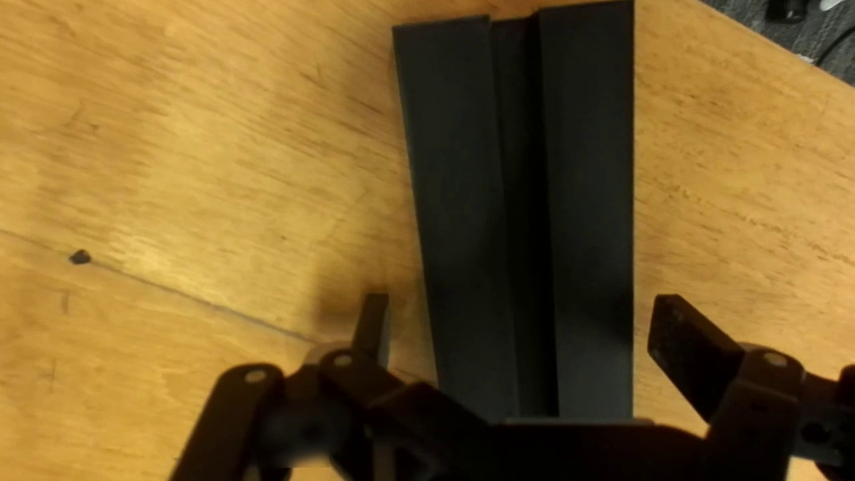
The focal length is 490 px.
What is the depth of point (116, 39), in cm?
13.3
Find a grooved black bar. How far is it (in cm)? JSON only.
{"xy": [586, 31], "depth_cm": 12.7}
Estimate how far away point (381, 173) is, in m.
0.149
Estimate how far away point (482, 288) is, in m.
0.150
